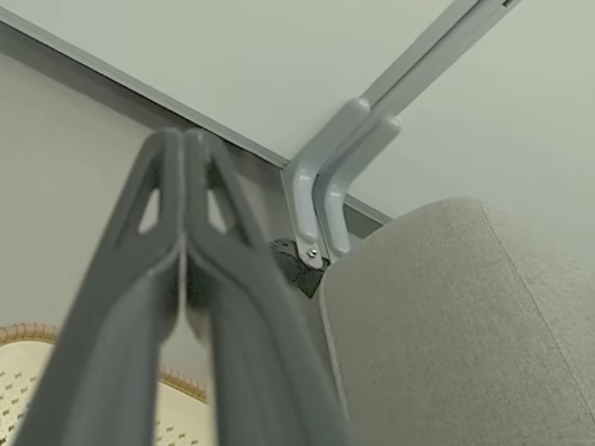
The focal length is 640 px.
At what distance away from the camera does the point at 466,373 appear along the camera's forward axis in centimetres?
61.8

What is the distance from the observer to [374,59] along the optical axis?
0.95 meters

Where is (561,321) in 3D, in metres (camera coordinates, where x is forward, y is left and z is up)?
(0.629, -0.224, -0.081)

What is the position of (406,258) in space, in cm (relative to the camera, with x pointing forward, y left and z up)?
(73.6, -11.2, -3.5)

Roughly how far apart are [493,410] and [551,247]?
20.6cm

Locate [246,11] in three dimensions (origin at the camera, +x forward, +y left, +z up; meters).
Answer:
(0.858, 0.065, 0.290)

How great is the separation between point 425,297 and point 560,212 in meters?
0.65

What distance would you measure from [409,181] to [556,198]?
268 mm

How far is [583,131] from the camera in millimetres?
1114

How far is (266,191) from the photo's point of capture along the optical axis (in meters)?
1.07

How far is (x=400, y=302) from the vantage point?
2.329ft

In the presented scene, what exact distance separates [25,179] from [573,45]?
796 mm

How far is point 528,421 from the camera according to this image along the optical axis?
568 mm

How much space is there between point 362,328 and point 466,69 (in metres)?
0.46

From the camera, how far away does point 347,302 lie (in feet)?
2.53

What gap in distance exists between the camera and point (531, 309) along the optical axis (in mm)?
636

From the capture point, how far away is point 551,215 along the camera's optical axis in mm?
1239

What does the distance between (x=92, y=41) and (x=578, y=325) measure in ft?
2.16
